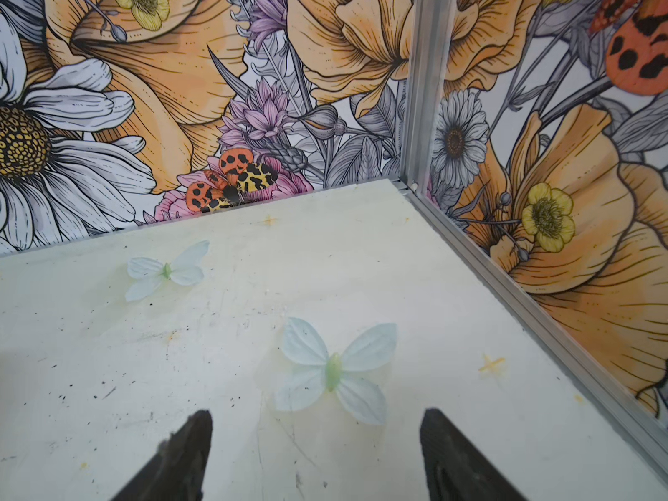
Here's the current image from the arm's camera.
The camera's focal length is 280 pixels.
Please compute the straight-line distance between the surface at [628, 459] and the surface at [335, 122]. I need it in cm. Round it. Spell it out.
forty-five centimetres
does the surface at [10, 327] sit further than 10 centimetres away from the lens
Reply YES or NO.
YES
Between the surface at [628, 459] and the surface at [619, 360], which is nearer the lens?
the surface at [628, 459]
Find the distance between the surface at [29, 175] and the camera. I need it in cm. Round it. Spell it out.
thirty-seven centimetres
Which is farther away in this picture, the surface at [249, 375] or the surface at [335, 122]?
the surface at [335, 122]
